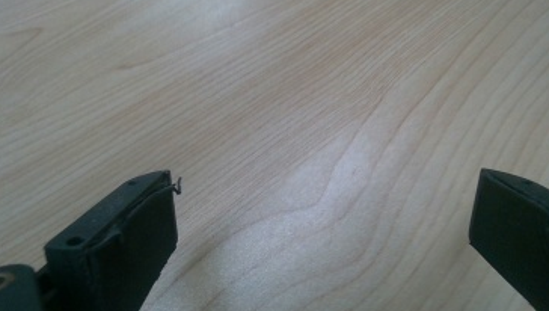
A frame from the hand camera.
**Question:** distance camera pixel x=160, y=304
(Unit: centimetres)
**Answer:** About 10.7 centimetres from the camera.

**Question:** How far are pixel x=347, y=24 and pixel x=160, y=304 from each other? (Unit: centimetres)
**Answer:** 15.1 centimetres or so.

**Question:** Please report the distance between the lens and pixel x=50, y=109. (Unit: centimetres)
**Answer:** That's 14.5 centimetres.

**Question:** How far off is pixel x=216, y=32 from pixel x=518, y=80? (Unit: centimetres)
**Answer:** Around 14.7 centimetres.

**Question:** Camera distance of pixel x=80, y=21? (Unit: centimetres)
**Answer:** Roughly 17.1 centimetres.

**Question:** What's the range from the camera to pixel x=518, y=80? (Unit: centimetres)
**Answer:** 15.0 centimetres, roughly.

